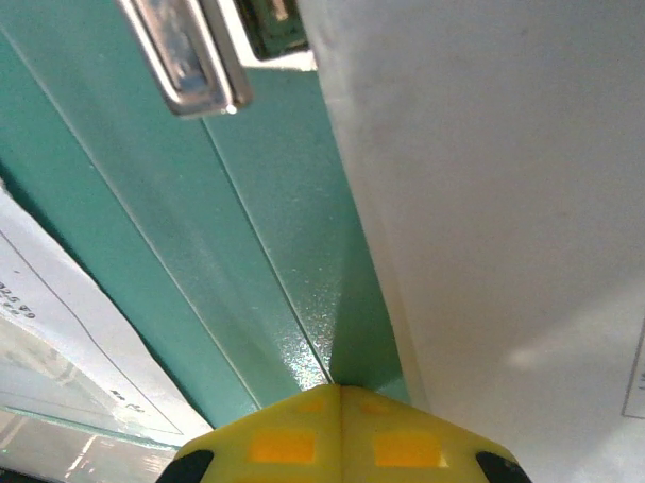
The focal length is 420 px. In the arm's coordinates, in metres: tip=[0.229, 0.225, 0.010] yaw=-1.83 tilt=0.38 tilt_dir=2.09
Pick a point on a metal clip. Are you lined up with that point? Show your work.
Metal clip: pixel (197, 64)
Where the gripper would land: (344, 403)
Error right in the image ≈ -0.014 m
Error up in the image ≈ 0.074 m
Image right, in the arm's axes = (cos(yaw), sin(yaw)) = (cos(-1.83), sin(-1.83)) = (-0.256, -0.967)
Image up, in the arm's axes = (-sin(yaw), cos(yaw)) = (0.967, -0.256)
Move = error right × image right + error up × image up = -0.014 × (-0.256, -0.967) + 0.074 × (0.967, -0.256) = (0.075, -0.005) m
Target = tip + move = (0.229, 0.225) + (0.075, -0.005) = (0.304, 0.220) m
Length of the move = √(0.075² + (-0.005)²) = 0.075 m
Lined up (within 0.02 m)? 0.075 ≥ 0.02, so no
